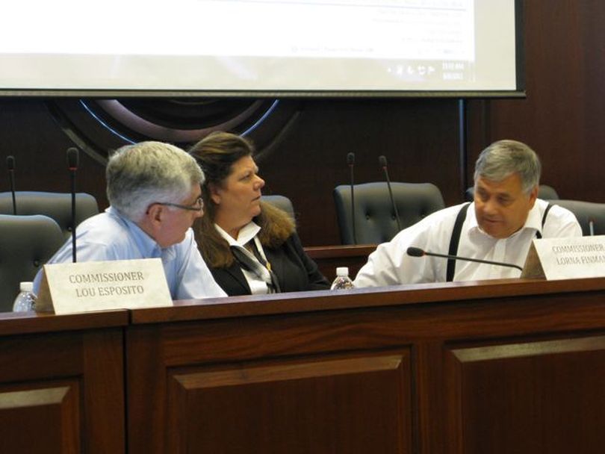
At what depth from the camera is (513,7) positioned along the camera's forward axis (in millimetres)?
9984

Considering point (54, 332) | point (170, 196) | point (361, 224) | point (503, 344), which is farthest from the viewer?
point (361, 224)

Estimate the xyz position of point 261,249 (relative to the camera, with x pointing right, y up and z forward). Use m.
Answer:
(-0.13, -0.07, 5.93)

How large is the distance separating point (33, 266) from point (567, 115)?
621cm

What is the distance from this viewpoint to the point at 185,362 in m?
3.35

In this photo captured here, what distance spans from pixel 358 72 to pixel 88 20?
63.2 inches

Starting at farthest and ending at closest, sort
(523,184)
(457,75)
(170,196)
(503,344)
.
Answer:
(457,75), (523,184), (170,196), (503,344)

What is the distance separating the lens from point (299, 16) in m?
9.12

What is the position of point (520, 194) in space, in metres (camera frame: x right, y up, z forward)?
(0.65, 0.10, 5.54)

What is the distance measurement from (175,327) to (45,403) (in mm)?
315

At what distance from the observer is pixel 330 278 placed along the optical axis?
7.21 meters

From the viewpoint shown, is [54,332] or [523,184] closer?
[54,332]

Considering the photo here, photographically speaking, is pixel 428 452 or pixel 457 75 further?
pixel 457 75

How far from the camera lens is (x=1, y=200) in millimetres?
6590

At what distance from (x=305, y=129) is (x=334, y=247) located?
9.55 ft

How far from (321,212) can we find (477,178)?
14.8 ft

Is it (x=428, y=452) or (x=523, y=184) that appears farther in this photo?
(x=523, y=184)

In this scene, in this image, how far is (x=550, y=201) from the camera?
7.96m

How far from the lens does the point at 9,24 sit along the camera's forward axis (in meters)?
8.09

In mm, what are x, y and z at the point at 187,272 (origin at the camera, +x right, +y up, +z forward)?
(-302, -119, 4895)

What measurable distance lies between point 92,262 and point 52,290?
16 cm

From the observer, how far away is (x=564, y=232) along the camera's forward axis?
223 inches

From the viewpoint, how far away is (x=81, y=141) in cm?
909
